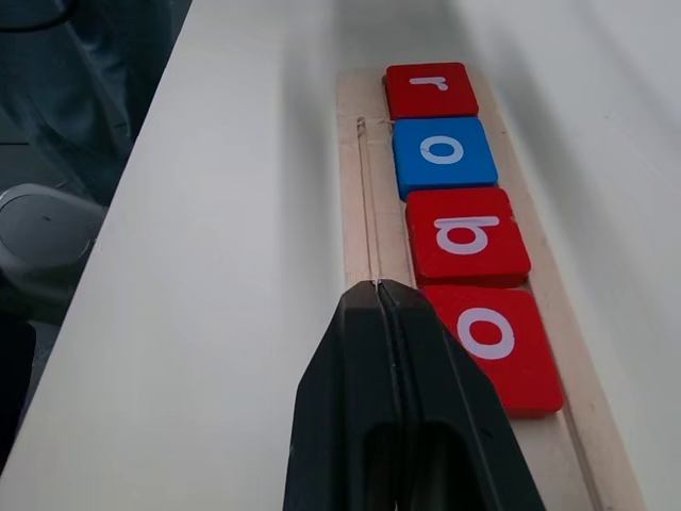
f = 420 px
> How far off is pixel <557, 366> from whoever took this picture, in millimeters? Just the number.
100
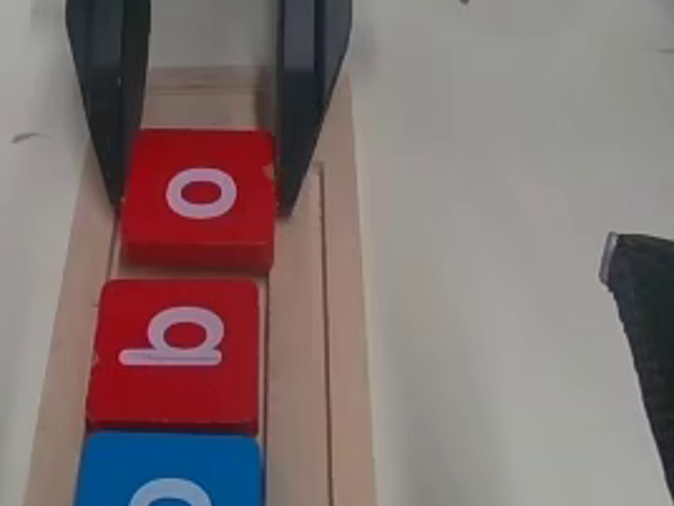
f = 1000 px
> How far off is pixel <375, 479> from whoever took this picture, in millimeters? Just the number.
180
